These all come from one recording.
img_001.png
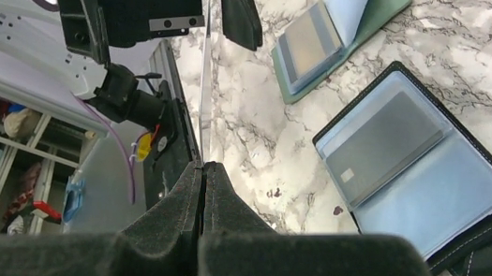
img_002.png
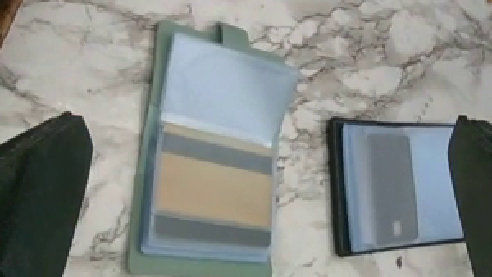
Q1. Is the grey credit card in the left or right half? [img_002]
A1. Right

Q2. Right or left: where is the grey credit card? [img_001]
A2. Right

